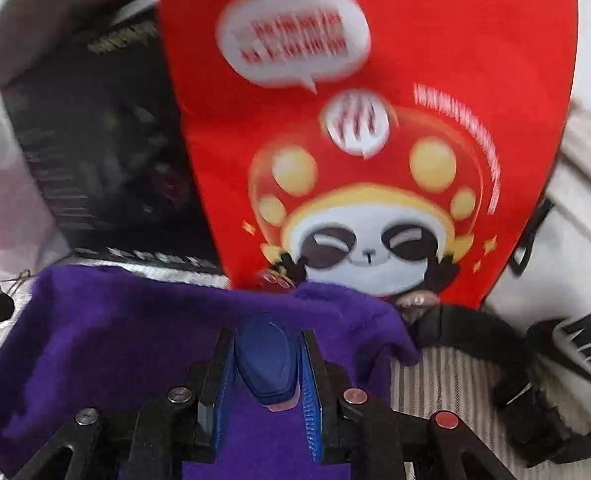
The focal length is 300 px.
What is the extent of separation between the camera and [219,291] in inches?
8.59

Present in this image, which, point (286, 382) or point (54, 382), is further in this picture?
point (54, 382)

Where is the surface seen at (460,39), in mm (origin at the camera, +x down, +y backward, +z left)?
(-99, -109, -84)

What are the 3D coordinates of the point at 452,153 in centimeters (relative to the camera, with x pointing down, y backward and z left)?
(-4.8, -14.8, -8.7)

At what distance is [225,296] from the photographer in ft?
0.709

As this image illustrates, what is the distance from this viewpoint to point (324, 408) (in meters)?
0.067

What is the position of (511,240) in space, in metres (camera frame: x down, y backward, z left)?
(-0.003, -0.175, -0.153)

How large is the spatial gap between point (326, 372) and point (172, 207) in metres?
0.193

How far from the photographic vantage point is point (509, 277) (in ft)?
0.644

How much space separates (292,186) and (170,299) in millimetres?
133

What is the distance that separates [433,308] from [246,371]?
170 millimetres

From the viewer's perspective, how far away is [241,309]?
214 millimetres

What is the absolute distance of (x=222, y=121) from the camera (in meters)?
0.162

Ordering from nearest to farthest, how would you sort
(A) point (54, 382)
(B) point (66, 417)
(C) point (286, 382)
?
(C) point (286, 382) → (B) point (66, 417) → (A) point (54, 382)

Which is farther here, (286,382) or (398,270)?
(398,270)

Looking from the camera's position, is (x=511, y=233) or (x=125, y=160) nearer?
(x=511, y=233)

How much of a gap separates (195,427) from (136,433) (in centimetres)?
1.6

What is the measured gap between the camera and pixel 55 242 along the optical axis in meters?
0.289

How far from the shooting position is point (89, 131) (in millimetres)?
187

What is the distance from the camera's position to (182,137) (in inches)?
7.34

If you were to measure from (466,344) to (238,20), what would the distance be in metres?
0.265

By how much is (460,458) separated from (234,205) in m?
0.185

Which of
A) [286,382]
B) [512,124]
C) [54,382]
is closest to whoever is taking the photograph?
[286,382]
